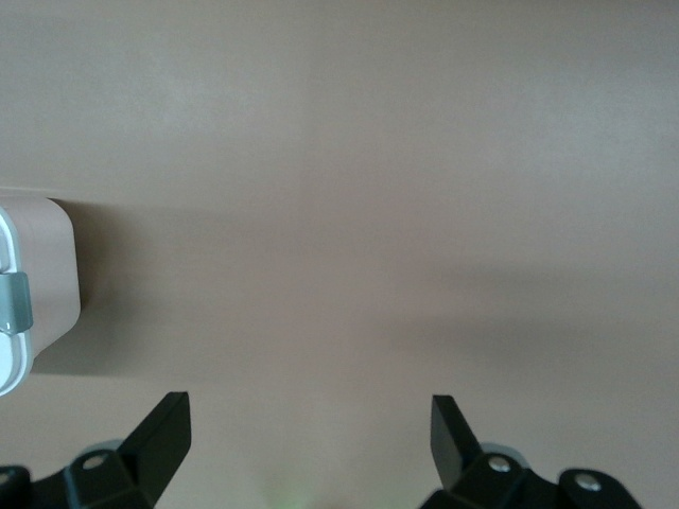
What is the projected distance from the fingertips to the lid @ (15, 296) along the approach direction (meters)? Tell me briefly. The approach-axis offset between the TCP and the lid @ (15, 296) is 0.263 m.
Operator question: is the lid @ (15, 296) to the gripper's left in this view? yes
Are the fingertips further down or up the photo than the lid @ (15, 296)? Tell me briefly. The fingertips are further down in the photo.
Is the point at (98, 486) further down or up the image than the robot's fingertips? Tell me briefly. In the image, the point at (98, 486) appears further down.
